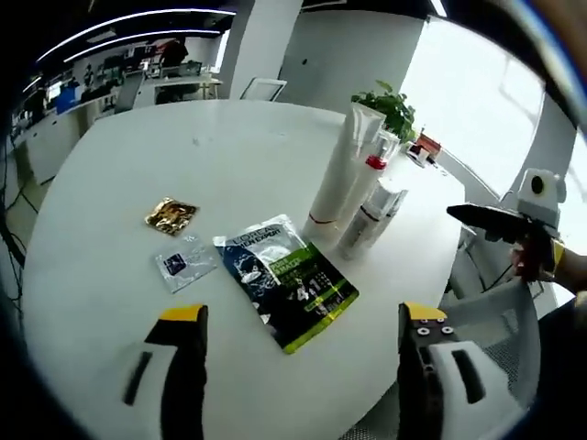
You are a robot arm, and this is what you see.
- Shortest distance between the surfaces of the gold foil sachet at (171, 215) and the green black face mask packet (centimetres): 5.0 cm
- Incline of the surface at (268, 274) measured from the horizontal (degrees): 2 degrees
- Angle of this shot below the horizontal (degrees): 41 degrees
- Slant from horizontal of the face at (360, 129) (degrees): 81 degrees
